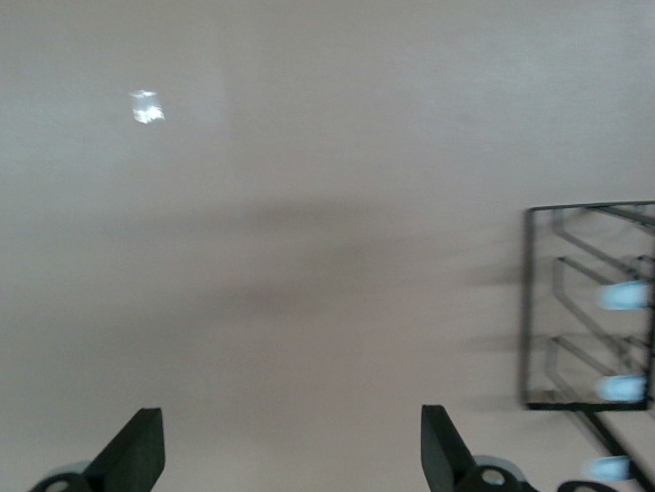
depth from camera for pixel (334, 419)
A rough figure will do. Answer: 0.53 m, roughly.
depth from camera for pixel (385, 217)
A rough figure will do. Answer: 0.46 m, roughly.
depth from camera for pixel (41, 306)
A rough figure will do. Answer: 0.54 m, roughly.
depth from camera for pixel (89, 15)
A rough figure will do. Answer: 0.45 m, roughly.
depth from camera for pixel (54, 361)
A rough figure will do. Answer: 0.55 m, roughly.
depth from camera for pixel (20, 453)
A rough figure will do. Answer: 0.60 m, roughly.
